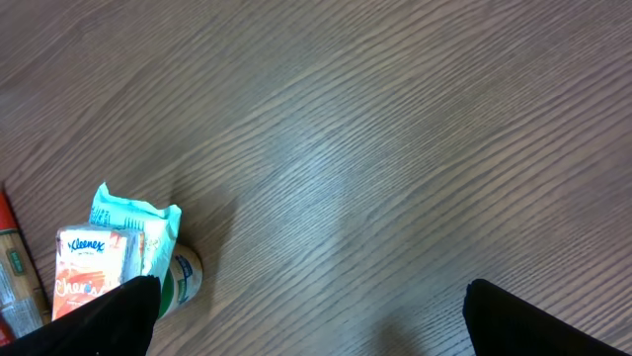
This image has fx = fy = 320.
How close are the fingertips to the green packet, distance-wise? about 21.8 cm
